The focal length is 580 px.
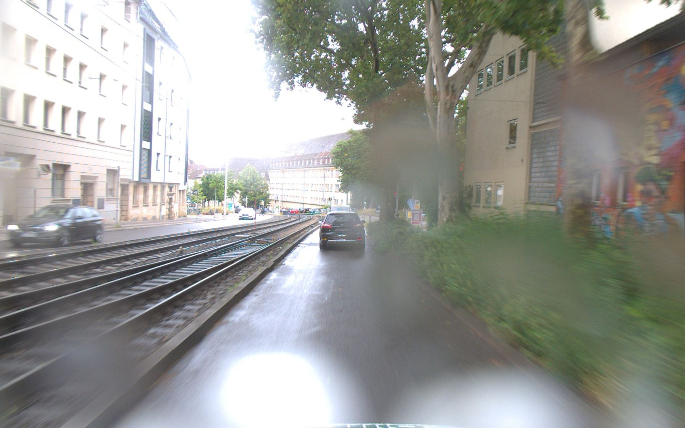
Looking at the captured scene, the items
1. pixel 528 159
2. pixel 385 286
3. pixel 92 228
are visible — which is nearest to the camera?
pixel 385 286

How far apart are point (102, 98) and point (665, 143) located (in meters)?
36.5

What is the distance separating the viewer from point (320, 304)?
9.59 m

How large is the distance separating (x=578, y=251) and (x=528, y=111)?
2015cm

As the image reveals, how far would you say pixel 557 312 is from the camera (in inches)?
213

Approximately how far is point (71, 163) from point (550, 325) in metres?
35.3

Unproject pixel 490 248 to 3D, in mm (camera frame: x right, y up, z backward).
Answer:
(1973, -504, -7962)

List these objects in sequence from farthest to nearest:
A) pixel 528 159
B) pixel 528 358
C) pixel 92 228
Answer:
pixel 528 159, pixel 92 228, pixel 528 358

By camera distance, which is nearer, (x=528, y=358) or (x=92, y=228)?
(x=528, y=358)

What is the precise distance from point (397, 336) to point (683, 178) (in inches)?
295

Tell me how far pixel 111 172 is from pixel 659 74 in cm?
3837

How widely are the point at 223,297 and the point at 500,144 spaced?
21720 millimetres

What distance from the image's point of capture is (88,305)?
9.19 m

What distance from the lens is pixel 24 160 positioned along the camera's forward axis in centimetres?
3098

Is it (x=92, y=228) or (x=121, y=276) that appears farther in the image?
(x=92, y=228)

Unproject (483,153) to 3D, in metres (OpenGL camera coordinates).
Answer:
(7.25, 2.89, -30.76)

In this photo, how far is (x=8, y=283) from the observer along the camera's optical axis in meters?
10.2

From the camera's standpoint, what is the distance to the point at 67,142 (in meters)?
34.5

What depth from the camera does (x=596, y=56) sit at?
6847 millimetres

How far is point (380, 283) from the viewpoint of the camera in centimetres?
1241

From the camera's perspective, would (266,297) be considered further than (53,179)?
No

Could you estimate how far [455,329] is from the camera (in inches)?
299

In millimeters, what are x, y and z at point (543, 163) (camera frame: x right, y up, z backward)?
(8146, 1884, -23989)
